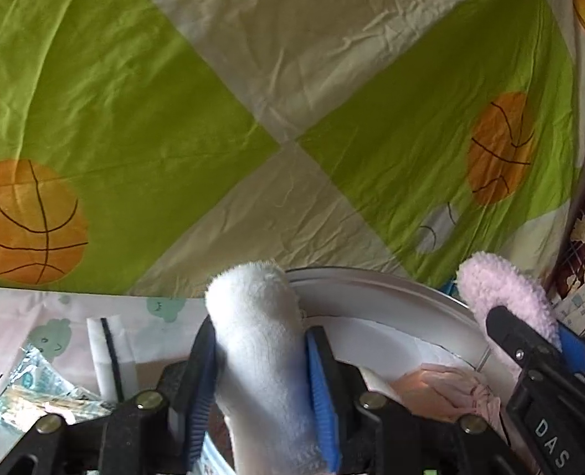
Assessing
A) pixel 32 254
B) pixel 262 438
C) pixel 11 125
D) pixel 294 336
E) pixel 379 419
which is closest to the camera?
pixel 379 419

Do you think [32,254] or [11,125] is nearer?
[11,125]

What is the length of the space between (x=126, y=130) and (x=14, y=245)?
16.5 cm

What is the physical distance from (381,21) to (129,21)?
8.54 inches

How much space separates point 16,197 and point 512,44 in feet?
1.90

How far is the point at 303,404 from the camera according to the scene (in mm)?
95

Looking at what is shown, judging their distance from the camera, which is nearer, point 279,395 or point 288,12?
point 279,395

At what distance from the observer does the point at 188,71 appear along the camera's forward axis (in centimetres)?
23.1

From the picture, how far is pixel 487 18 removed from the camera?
28.8cm

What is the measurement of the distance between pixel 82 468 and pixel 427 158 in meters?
0.40

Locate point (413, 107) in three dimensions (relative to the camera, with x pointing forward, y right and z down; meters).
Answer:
(0.327, 0.131, -0.139)

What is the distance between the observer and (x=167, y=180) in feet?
0.90

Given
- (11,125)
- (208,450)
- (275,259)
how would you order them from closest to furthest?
(208,450), (11,125), (275,259)

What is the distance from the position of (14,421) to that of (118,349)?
3.90 inches

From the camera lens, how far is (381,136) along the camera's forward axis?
13.06 inches

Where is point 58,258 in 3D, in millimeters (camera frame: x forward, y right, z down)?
(276, -229, 19)

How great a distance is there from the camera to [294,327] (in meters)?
0.11

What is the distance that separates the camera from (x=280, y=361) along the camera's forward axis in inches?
3.98

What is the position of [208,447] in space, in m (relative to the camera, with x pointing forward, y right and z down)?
(0.134, -0.038, 0.099)

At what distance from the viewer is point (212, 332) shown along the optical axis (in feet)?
0.36

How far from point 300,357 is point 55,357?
0.804 feet

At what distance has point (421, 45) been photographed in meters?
0.28

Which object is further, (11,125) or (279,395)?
(11,125)
